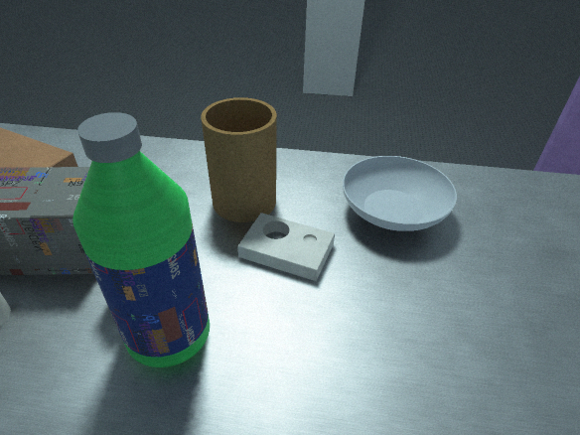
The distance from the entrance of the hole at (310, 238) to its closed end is 0.3 cm.
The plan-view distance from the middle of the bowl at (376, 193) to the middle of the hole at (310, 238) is 11.0 cm.
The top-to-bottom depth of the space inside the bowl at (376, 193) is 2.8 cm.
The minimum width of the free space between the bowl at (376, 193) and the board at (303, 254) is 3.1 cm.
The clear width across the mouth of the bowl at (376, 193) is 11.2 cm.
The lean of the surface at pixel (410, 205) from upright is 90 deg.
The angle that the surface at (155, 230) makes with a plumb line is 30 deg.
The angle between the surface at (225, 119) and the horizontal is 90 deg.
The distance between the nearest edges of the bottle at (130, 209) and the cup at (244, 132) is 10.6 cm.
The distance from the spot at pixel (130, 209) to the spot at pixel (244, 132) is 17.2 cm.
